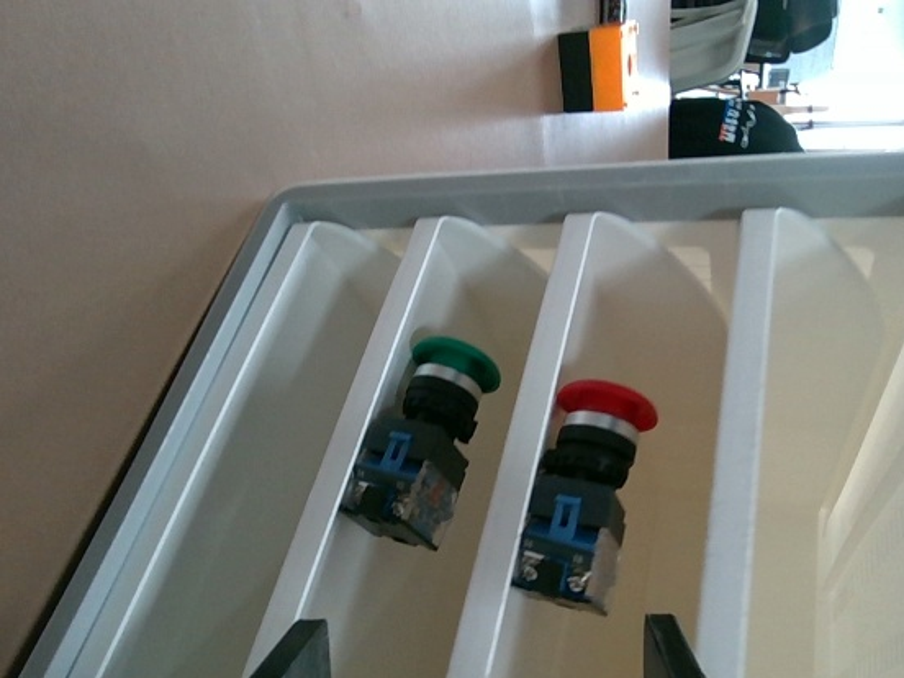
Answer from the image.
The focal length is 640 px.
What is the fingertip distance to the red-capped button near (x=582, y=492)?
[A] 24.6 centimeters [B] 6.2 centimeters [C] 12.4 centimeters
B
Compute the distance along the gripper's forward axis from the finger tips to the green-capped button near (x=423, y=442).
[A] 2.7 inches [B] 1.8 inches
A
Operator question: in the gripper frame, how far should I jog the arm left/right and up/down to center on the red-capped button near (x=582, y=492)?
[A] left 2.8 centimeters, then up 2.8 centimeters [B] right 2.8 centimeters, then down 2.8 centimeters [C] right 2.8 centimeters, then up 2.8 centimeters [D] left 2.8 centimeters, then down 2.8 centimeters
C
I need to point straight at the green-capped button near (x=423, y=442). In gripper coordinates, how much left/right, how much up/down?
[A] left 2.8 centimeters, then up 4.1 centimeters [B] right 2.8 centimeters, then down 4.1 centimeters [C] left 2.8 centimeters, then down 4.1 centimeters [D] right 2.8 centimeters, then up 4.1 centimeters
A
